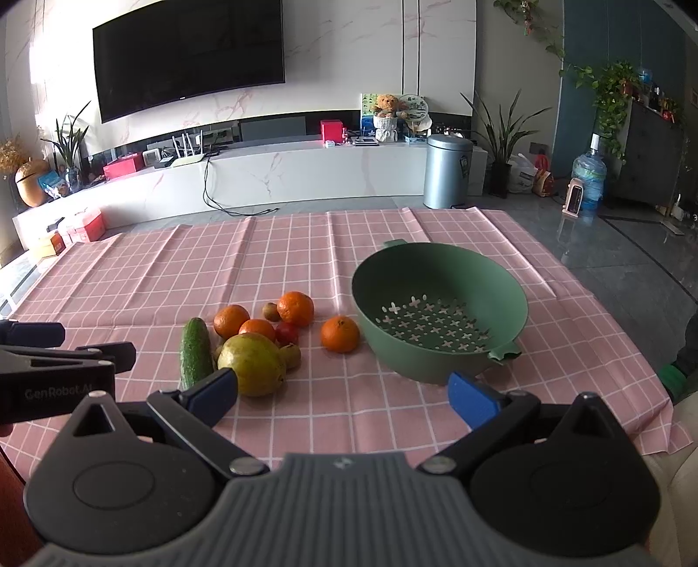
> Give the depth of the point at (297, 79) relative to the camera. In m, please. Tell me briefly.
Depth: 1.61 metres.
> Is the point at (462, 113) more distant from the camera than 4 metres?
No.
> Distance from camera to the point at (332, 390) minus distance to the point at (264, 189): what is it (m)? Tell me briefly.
Looks like -1.43 metres.
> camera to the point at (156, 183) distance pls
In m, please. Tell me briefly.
About 1.62 metres from the camera.
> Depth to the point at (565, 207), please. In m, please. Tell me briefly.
It's roughly 1.81 metres from the lens.
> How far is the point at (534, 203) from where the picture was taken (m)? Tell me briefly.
It's 1.90 metres away.
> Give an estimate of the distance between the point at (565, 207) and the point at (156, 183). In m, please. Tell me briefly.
About 2.63 metres apart.
